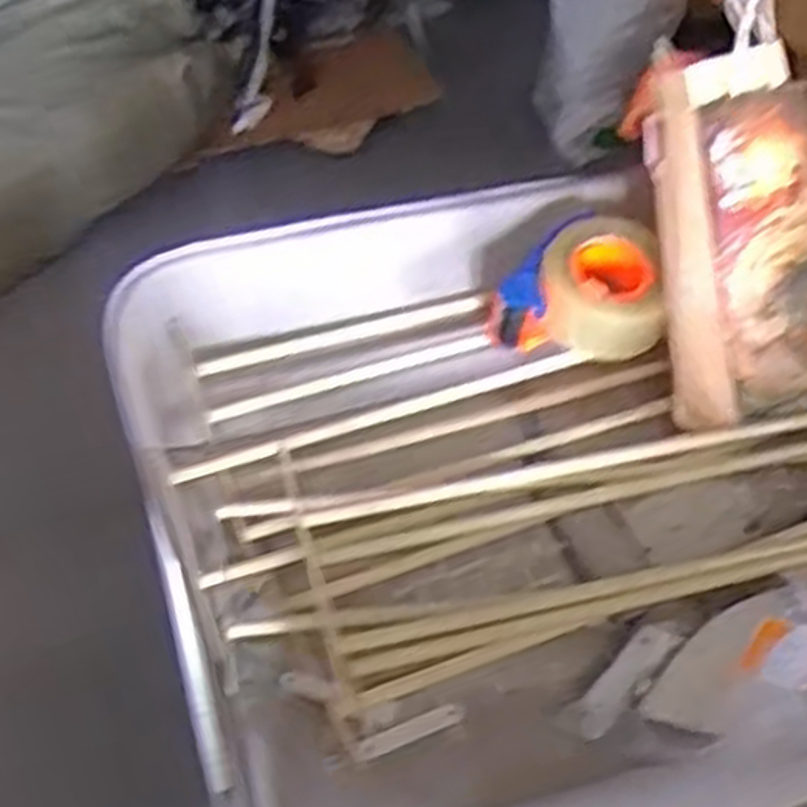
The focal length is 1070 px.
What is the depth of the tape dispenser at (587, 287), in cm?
99.3
